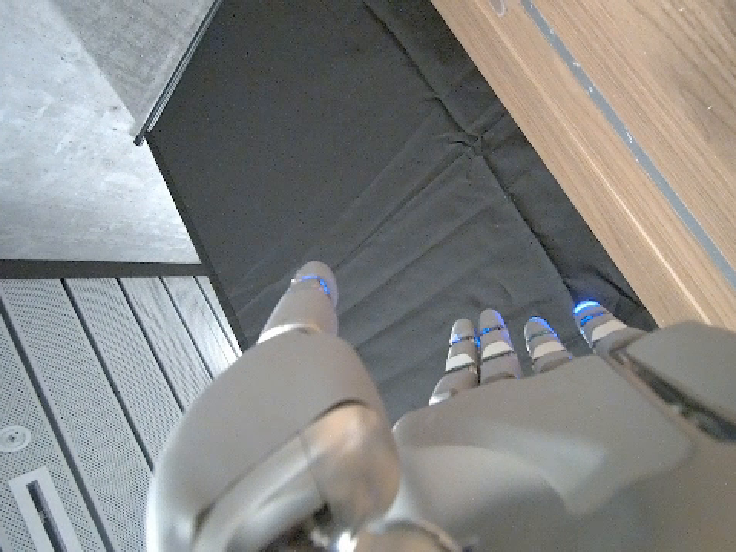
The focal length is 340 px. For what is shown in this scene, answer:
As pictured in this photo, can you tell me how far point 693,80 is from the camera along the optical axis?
0.178m

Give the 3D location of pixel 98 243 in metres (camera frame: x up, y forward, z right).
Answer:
(0.115, 1.501, -1.054)

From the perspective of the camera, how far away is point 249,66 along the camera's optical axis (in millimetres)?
949

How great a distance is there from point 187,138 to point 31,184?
50.3 centimetres

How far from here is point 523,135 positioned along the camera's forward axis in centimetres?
60.7

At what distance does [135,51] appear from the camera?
1013 mm

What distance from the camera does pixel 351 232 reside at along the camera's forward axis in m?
0.806

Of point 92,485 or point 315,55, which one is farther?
point 92,485

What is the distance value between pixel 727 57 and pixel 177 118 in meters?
1.251

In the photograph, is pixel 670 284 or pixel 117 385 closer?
pixel 670 284

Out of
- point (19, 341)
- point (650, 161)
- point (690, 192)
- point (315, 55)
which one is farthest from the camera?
point (19, 341)

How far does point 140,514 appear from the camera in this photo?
3.807ft

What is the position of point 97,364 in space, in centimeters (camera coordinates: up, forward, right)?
(-29.9, 135.0, -96.8)

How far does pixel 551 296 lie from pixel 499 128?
30.8cm

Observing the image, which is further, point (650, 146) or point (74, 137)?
point (74, 137)

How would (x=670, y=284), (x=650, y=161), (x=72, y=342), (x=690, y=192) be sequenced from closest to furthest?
(x=690, y=192) → (x=650, y=161) → (x=670, y=284) → (x=72, y=342)

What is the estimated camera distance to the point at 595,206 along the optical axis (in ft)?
1.394

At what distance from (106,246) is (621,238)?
1.785 meters

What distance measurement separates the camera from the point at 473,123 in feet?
2.128

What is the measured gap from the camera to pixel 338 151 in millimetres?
816

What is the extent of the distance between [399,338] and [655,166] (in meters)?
0.571

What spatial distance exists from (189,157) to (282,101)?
37.3 centimetres

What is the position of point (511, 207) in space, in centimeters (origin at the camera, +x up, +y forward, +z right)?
(12.0, 62.8, 27.7)
